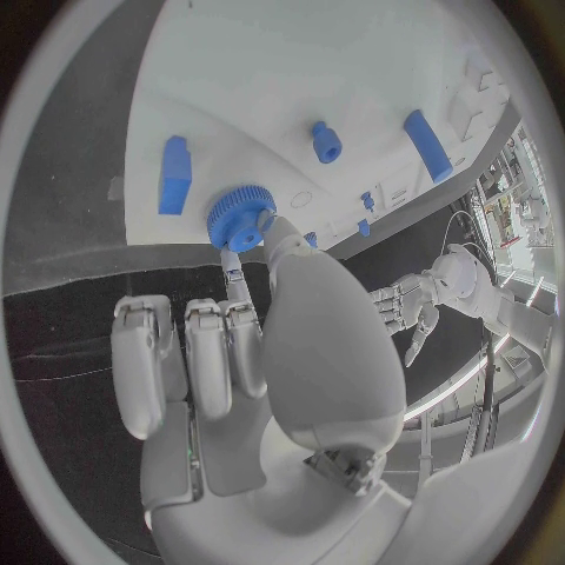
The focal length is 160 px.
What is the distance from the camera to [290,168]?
0.343 feet

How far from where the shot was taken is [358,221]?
0.881 ft

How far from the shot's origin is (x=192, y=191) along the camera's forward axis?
92 mm

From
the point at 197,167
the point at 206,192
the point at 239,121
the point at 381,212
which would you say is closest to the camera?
the point at 239,121

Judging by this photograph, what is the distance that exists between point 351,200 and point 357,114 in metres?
0.131

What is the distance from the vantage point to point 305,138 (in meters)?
0.072

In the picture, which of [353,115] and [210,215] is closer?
[353,115]

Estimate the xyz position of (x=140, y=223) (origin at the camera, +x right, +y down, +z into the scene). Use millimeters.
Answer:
(-105, -37, 92)

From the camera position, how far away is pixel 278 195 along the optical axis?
0.131 metres

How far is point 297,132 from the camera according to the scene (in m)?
0.068

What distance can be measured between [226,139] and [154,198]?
0.059m

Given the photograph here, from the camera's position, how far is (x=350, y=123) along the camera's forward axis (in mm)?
66

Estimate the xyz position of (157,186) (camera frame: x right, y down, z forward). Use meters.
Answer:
(-0.076, -0.048, 0.076)

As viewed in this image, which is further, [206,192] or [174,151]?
[206,192]

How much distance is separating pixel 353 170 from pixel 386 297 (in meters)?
0.263

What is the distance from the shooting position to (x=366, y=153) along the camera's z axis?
9.5 centimetres

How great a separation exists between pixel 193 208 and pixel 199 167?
0.036 metres
